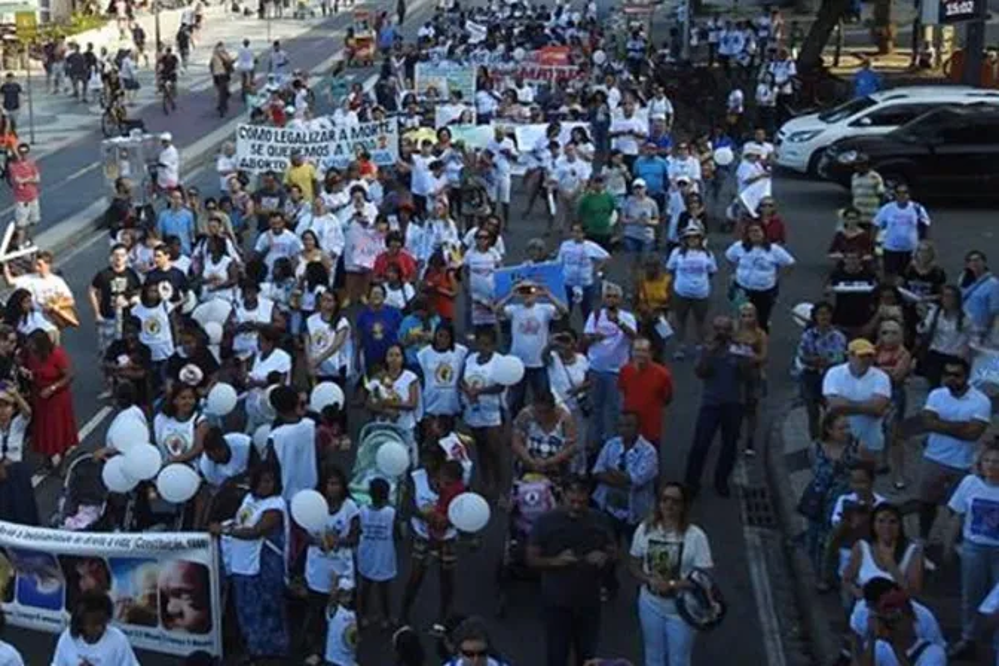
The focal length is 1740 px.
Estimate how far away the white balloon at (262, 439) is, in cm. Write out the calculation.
Edge pixels: (267, 423), (258, 454)
Real size ≈ 20.2 cm
Size in the image = √((267 − 258)² + (454 − 423)²) = 32 px
Depth = focal length × real size / size in the image = 1740 × 20.2 / 32 = 1098.4 cm
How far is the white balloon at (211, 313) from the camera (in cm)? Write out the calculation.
Edge pixels: (192, 311), (231, 311)
Real size ≈ 31.3 cm
Size in the image = 231 − 192 = 39 px
Depth = focal length × real size / size in the image = 1740 × 31.3 / 39 = 1396.5 cm
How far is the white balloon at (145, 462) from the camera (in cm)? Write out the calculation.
Edge pixels: (123, 461), (163, 461)
Real size ≈ 23.1 cm
Size in the image = 163 − 123 = 40 px
Depth = focal length × real size / size in the image = 1740 × 23.1 / 40 = 1004.9 cm
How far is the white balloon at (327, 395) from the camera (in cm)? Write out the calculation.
Edge pixels: (309, 397), (345, 397)
Real size ≈ 23.7 cm
Size in the image = 345 − 309 = 36 px
Depth = focal length × real size / size in the image = 1740 × 23.7 / 36 = 1145.5 cm
